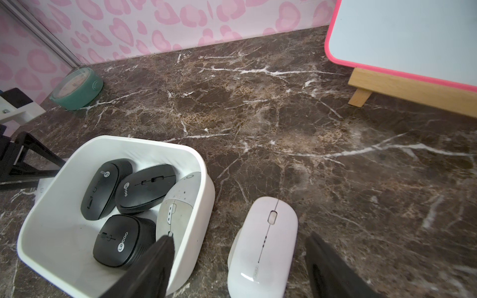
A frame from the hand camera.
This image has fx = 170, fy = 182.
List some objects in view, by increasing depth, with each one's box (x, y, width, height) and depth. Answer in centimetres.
white computer mouse: [228, 197, 70, 101], 16.8 cm
white computer mouse: [156, 172, 45, 86], 20.1 cm
black computer mouse: [93, 215, 63, 54], 21.1 cm
white plastic bin: [17, 136, 198, 162], 22.2 cm
black computer mouse: [116, 164, 60, 50], 24.3 cm
black computer mouse: [80, 159, 53, 61], 25.6 cm

